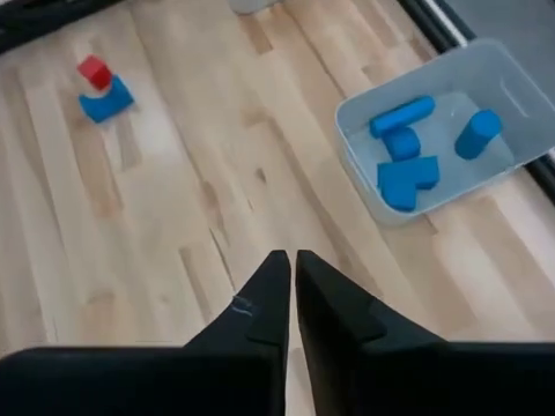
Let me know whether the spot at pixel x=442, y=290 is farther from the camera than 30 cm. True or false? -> true
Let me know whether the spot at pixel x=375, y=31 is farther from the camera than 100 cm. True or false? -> false
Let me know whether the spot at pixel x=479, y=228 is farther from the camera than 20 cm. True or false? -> true
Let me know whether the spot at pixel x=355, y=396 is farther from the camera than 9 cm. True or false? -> false
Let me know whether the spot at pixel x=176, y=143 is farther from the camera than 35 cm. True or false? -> true
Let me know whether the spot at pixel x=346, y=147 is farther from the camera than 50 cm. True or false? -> false
